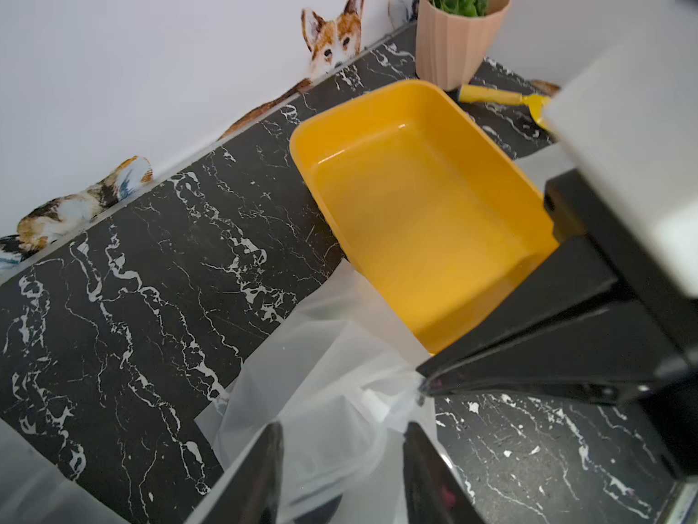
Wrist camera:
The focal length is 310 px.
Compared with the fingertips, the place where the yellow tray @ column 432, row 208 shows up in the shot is higher.
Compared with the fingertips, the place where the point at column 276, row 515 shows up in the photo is lower.
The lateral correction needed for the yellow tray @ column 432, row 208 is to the right.
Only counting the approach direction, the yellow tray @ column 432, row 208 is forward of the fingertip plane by 15 in.
